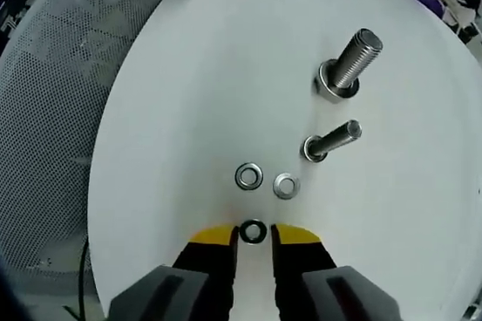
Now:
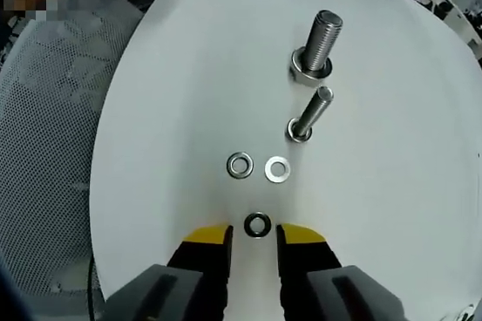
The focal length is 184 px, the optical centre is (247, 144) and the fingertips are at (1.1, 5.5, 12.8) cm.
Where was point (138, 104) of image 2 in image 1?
[149, 91]
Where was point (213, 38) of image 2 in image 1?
[236, 33]
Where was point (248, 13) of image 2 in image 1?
[277, 11]
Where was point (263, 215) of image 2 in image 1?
[259, 222]
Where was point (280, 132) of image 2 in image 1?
[295, 147]
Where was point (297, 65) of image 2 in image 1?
[323, 79]
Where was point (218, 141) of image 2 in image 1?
[229, 148]
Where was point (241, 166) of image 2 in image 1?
[249, 177]
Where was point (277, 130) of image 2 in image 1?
[292, 145]
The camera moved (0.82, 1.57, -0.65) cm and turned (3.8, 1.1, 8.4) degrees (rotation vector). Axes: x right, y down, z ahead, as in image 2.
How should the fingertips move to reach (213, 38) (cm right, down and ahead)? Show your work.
Match in image 1: (236, 33)
Lens distortion: large, but it mostly cancels out here
With the camera's turn undone = (236, 33) rotated by (-3.8, -1.1, -8.4) degrees = (218, 52)
Shift in y = 52 - 38 = 14 px
Pixels from centre = 52 - 144 = -92 px
Depth = (focal length * move down - pixels from centre * move ahead) / shift = (184 * 1.57 - (-92) * (-0.65)) / 14 = (288.88 - 59.8) / 14 = 229.08 / 14 = 16.4 cm
Right of the camera ~ -3.6 cm
Down from the camera ~ -10.9 cm
From the fingertips = (right, down, depth) - fingertips = (-3.6, -10.9, 16.4) - (1.1, 5.5, 12.8) = (-4.7, -16.4, 3.6) cm
Between the fingers? no
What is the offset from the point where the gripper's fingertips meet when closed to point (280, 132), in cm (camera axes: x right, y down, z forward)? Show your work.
Match in image 1: (295, 147)
Lens distortion: small
With the camera's turn undone = (295, 147) rotated by (-3.8, -1.1, -8.4) degrees = (292, 152)
Shift in y = 152 - 132 = 20 px
Pixels from centre = 152 - 144 = 8 px
Depth = (focal length * move down - pixels from centre * move ahead) / shift = (184 * 1.57 - 8 * (-0.65)) / 20 = (288.88 - (-5.2)) / 20 = 294.08 / 20 = 14.7 cm
Right of the camera = (x - centre x) * depth / focal length = (280 - 247) * 14.7 / 184 = 2.6 cm
Down from the camera = (y - centre y) * depth / focal length = (132 - 144) * 14.7 / 184 = -1.0 cm
From the fingertips = (right, down, depth) - fingertips = (2.6, -1.0, 14.7) - (1.1, 5.5, 12.8) = (1.5, -6.5, 1.9) cm
Between the fingers? no
